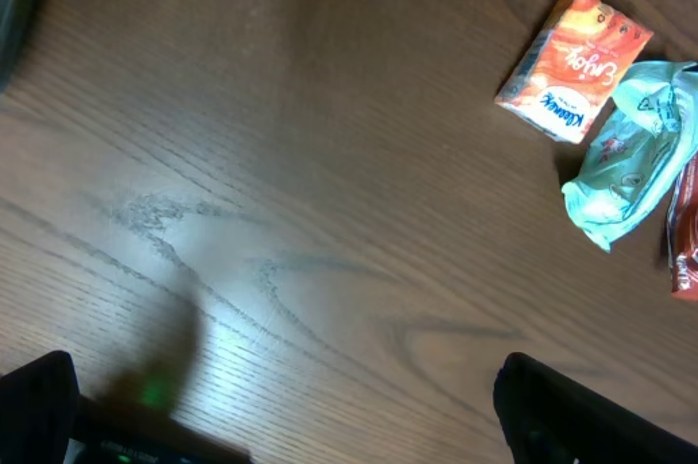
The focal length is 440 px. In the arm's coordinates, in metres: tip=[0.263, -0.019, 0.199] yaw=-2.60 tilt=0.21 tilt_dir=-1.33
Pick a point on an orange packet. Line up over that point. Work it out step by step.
Orange packet: at (589, 43)
Where the gripper would land: (264, 190)
Error right in the image ≈ 0.187 m
Error up in the image ≈ 0.094 m
Image right, in the arm's axes = (cos(yaw), sin(yaw)) = (cos(-2.60), sin(-2.60)) = (-0.857, -0.516)
Image up, in the arm's axes = (-sin(yaw), cos(yaw)) = (0.516, -0.857)
Move = error right · image right + error up · image up = 0.187 · (-0.857, -0.516) + 0.094 · (0.516, -0.857) = (-0.112, -0.177) m
Goal = tip + move = (0.263, -0.019) + (-0.112, -0.177) = (0.151, -0.196) m
Length of the move = √((-0.112)² + (-0.177)²) = 0.209 m
Lined up already (within 0.02 m)? 0.209 ≥ 0.02, so no
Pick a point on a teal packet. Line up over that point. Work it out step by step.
Teal packet: at (650, 139)
Where the gripper would land: (264, 190)
Error right in the image ≈ 0.238 m
Error up in the image ≈ 0.040 m
Image right, in the arm's axes = (cos(yaw), sin(yaw)) = (cos(-2.60), sin(-2.60)) = (-0.857, -0.516)
Image up, in the arm's axes = (-sin(yaw), cos(yaw)) = (0.516, -0.857)
Move = error right · image right + error up · image up = 0.238 · (-0.857, -0.516) + 0.040 · (0.516, -0.857) = (-0.183, -0.157) m
Goal = tip + move = (0.263, -0.019) + (-0.183, -0.157) = (0.080, -0.176) m
Length of the move = √((-0.183)² + (-0.157)²) = 0.241 m
Lined up already (within 0.02 m)? 0.241 ≥ 0.02, so no
